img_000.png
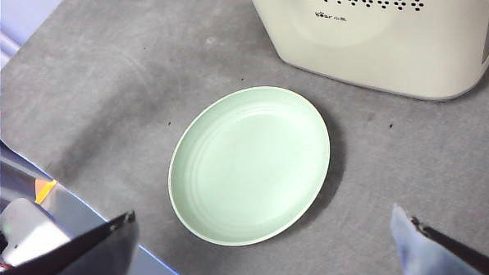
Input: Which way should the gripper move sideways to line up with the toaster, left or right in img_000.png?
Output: right
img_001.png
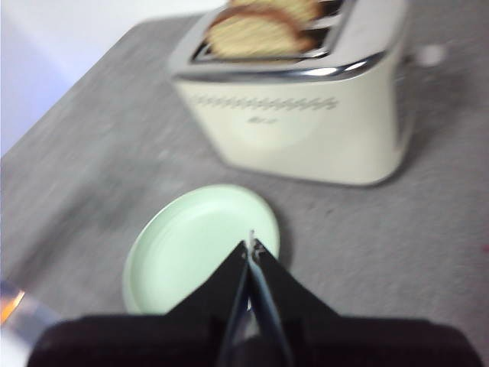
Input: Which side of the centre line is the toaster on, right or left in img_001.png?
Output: right
